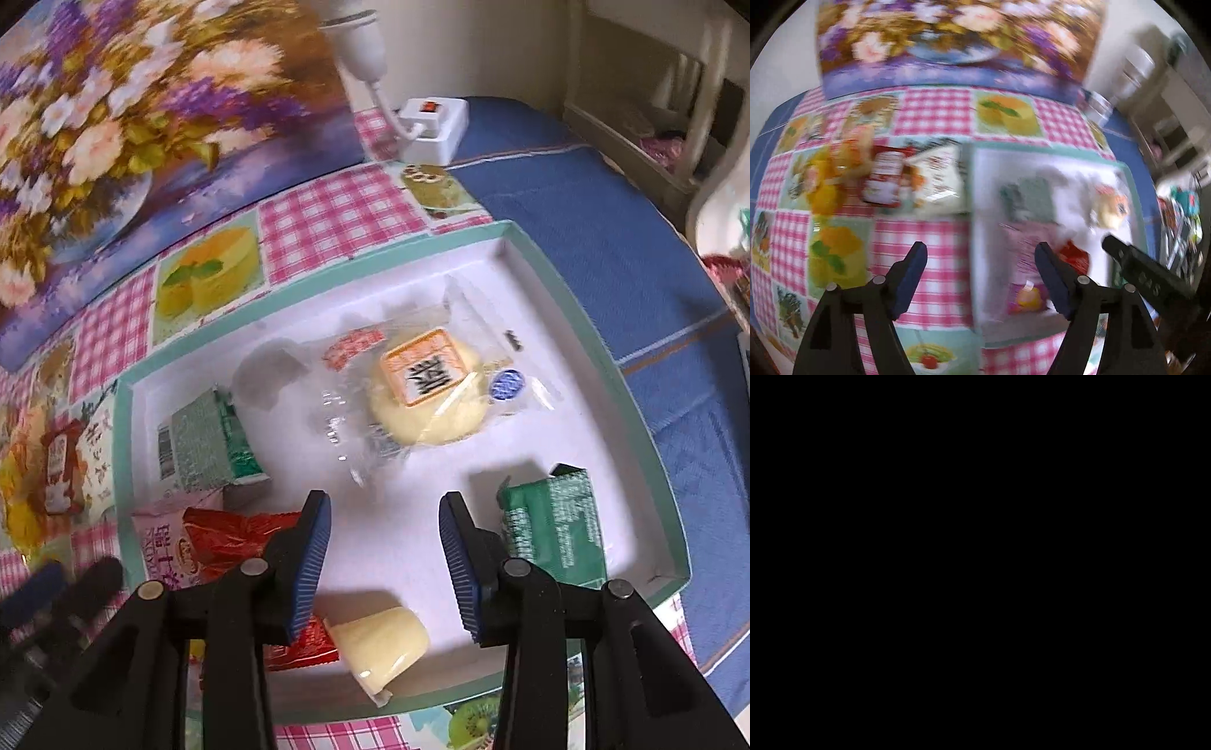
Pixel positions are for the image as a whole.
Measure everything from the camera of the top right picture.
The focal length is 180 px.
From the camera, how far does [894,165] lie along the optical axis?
0.622ft

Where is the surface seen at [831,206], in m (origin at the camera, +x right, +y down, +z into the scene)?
(-0.186, 0.010, 0.163)

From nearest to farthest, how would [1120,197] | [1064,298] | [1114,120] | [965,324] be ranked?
[1064,298], [965,324], [1120,197], [1114,120]

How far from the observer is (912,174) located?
0.640 ft

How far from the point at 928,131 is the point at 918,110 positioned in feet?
0.18

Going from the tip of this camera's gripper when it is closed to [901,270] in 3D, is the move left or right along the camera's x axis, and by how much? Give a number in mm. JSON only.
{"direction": "left", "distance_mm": 40}

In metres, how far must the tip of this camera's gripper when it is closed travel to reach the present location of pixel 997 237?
0.07

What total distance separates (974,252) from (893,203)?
0.10 metres

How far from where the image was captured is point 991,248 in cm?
19.2

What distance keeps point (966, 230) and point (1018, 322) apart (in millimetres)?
126

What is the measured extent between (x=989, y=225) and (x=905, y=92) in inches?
11.17

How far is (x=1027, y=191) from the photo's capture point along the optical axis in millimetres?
194

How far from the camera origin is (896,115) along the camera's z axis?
0.811 feet

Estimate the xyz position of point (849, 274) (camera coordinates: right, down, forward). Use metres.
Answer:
(-0.157, 0.092, 0.156)

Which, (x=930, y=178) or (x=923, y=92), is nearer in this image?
(x=930, y=178)

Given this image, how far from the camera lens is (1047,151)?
0.759 feet

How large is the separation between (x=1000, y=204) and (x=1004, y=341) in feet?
0.52

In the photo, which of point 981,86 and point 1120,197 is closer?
point 1120,197

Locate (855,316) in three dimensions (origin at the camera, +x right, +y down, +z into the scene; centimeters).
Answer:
(-15.1, 14.2, 13.7)

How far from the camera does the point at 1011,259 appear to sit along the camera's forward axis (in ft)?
0.51

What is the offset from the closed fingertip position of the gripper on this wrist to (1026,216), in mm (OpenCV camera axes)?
(49, -15, 50)

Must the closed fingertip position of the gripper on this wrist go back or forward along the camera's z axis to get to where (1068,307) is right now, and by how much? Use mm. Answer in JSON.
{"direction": "back", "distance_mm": 70}

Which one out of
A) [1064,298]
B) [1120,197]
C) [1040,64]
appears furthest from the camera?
[1040,64]

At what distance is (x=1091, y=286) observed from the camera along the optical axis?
0.211ft

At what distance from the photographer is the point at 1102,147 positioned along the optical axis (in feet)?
0.96

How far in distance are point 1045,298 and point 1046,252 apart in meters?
0.08

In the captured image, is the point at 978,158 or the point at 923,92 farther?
the point at 923,92
